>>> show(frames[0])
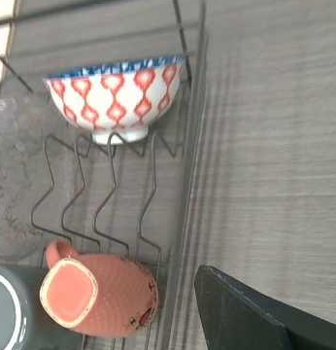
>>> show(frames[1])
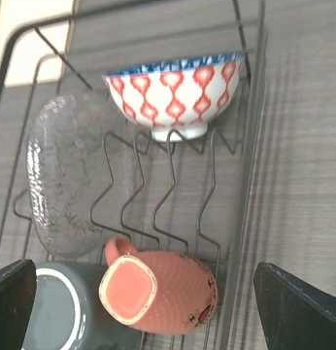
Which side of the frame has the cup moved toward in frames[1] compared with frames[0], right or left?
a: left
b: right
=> b
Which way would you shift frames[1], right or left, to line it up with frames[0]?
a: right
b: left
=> b
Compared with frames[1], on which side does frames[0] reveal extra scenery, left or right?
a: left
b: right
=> b
